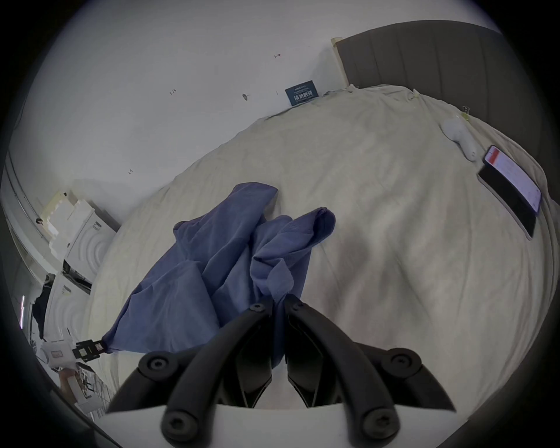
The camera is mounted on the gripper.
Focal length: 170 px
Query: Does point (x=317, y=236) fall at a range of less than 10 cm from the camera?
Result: no
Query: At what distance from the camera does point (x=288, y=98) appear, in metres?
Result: 0.80 m
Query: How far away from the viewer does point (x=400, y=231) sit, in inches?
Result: 6 in
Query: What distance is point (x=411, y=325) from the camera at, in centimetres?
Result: 10 cm
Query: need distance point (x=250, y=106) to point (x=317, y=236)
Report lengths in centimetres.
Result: 96 cm
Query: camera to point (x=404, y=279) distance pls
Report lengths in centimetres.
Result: 13 cm
